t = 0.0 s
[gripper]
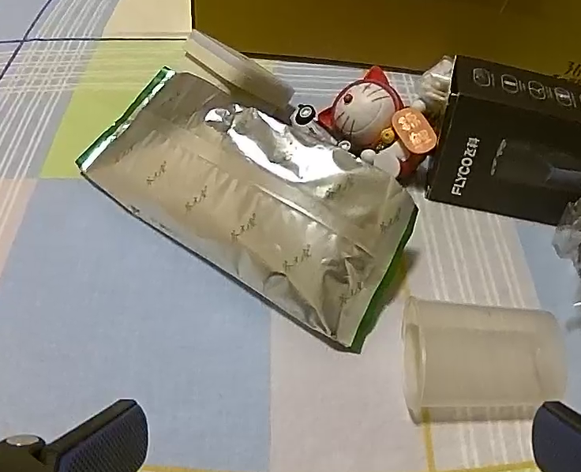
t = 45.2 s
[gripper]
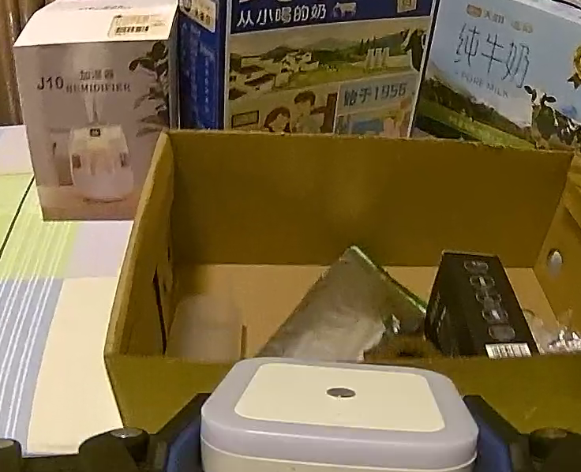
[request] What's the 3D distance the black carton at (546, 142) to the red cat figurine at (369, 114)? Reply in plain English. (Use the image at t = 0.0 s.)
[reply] Looks like 10.4 cm.
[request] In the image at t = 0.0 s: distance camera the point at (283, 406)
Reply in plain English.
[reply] Depth: 25.5 cm.
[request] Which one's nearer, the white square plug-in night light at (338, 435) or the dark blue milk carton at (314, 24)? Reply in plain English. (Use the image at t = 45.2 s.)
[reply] The white square plug-in night light is the nearer one.
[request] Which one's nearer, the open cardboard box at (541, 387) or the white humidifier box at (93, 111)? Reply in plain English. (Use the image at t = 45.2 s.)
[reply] The open cardboard box is nearer the lens.
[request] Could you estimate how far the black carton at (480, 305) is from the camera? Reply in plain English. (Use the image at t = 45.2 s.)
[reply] Close to 36.7 cm.
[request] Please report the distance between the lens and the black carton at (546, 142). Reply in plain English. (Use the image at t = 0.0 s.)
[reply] 29.6 cm or so.
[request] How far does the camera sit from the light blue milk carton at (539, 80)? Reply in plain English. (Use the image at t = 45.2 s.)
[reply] Roughly 58.3 cm from the viewpoint.
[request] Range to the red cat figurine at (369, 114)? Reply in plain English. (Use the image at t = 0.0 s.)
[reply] Looks like 34.0 cm.
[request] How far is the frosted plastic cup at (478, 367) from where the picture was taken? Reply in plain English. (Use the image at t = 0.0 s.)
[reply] It's roughly 24.8 cm from the lens.
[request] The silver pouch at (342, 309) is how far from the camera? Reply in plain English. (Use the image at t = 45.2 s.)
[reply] That's 40.5 cm.
